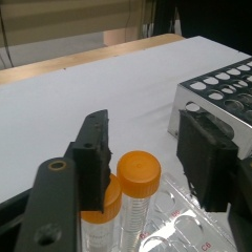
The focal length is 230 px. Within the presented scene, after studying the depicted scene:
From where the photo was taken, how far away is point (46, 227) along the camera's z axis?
0.047 meters

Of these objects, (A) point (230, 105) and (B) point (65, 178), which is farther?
(A) point (230, 105)

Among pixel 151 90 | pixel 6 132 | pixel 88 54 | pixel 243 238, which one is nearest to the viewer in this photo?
pixel 243 238

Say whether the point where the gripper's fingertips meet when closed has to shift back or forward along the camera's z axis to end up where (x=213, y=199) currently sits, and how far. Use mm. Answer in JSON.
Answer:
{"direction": "back", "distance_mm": 30}

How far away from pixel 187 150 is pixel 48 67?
17.44 inches

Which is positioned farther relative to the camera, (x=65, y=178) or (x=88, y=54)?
(x=88, y=54)

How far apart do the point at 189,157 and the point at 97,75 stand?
352mm

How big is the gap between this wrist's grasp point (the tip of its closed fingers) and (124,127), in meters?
0.200

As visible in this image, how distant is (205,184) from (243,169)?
0.017 metres

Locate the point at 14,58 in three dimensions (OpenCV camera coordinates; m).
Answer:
(-0.998, -0.605, 1.989)

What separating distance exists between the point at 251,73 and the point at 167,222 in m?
0.242

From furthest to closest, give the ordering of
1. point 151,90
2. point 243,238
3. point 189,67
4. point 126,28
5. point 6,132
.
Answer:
point 126,28 > point 189,67 > point 151,90 > point 6,132 > point 243,238

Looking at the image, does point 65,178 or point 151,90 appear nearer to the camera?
point 65,178

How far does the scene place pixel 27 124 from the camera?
307mm

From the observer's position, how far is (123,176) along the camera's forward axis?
101 millimetres

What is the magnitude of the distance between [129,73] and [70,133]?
0.192m

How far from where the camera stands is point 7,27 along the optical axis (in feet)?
4.370

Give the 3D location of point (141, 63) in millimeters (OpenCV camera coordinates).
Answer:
(31, -130, 474)

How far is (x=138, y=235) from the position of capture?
0.131m

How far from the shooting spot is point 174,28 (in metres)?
1.536

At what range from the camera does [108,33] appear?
7.303 feet

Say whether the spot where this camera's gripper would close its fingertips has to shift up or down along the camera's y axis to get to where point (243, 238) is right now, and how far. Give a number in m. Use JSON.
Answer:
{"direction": "down", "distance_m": 0.027}

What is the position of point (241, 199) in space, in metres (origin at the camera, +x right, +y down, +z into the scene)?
(0.036, 0.023, 0.072)

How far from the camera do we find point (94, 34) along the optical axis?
2.588m

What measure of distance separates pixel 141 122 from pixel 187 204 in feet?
0.606

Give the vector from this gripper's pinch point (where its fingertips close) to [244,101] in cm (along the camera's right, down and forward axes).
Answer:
(11.7, -3.3, 13.0)

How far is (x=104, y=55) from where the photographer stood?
53.9 cm
